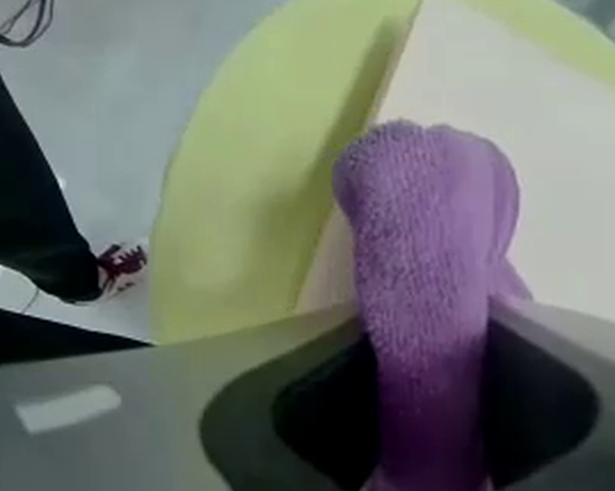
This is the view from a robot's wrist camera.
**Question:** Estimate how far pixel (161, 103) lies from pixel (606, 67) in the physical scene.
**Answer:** 1.125 meters

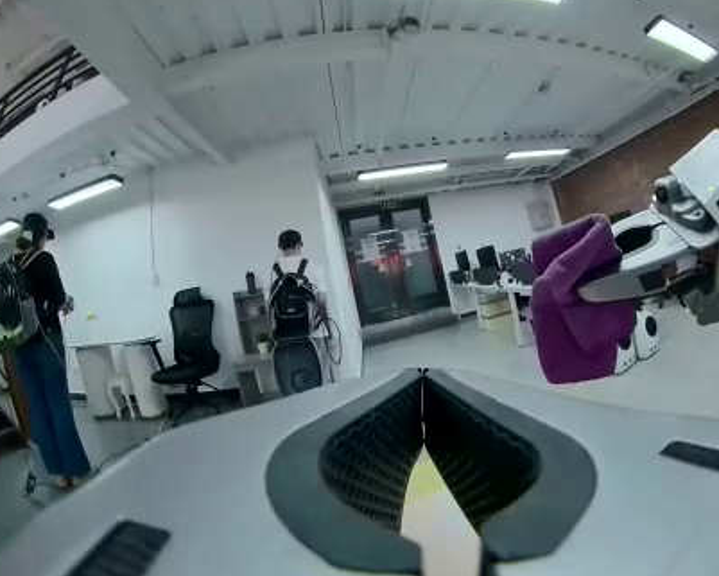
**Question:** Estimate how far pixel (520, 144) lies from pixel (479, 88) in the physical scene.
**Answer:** 1.798 meters

